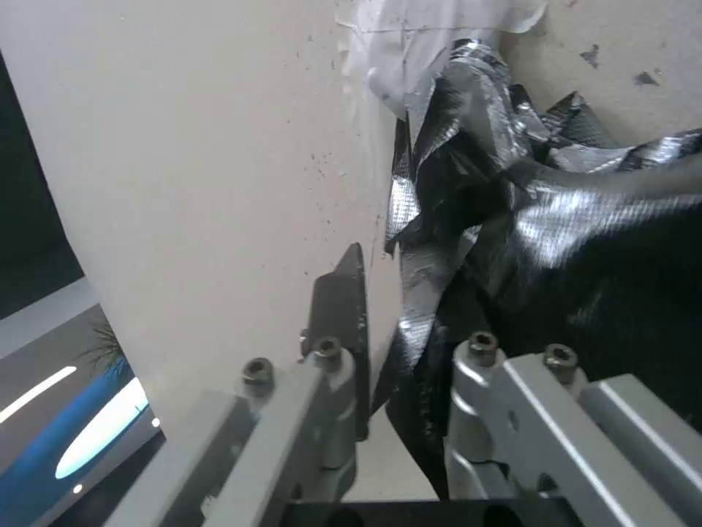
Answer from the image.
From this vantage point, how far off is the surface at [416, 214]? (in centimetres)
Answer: 12.3
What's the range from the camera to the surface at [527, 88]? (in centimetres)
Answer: 13.5
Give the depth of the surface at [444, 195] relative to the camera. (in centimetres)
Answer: 11.7
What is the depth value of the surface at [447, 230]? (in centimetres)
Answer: 12.0
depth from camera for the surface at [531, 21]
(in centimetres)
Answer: 12.5
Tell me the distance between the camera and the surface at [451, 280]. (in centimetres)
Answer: 11.3
